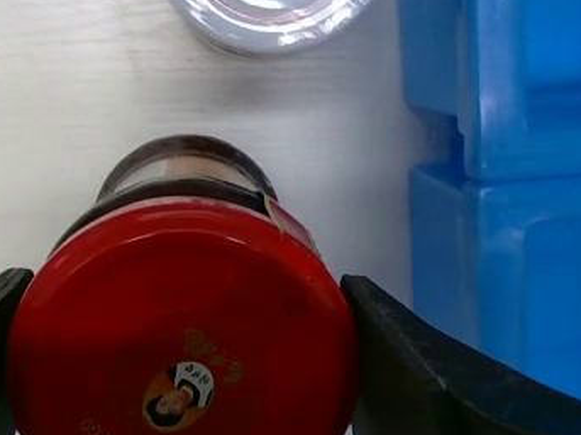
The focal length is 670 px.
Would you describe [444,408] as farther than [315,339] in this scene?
No

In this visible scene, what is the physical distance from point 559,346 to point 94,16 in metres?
0.235

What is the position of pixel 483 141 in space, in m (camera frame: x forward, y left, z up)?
(0.161, -0.045, 0.018)

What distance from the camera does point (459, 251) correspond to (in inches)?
7.10

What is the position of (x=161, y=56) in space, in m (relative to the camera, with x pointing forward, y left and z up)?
(0.256, 0.050, 0.063)

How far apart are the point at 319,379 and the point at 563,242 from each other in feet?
0.647

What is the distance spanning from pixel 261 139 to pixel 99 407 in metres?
0.167

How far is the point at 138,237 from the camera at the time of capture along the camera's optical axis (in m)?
0.111

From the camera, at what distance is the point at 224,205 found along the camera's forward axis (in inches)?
4.59

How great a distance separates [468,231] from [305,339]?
68mm

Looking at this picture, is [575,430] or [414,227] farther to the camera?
[414,227]

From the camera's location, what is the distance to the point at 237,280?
11.4 cm

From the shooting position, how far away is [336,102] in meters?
0.267

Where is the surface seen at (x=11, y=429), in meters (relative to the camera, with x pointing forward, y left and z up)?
(0.125, 0.055, -0.042)

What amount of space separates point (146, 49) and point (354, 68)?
0.082m

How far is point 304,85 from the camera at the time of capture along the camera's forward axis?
0.264m

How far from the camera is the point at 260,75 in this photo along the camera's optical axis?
261 mm

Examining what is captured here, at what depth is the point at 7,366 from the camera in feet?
0.379

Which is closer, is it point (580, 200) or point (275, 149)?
point (580, 200)

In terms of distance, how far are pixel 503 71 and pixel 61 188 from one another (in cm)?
17.7

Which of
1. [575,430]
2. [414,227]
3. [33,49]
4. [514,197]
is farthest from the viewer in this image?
[414,227]

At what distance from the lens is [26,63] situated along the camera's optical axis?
0.823 feet

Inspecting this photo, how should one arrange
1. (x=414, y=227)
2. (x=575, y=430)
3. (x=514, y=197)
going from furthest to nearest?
(x=414, y=227)
(x=514, y=197)
(x=575, y=430)
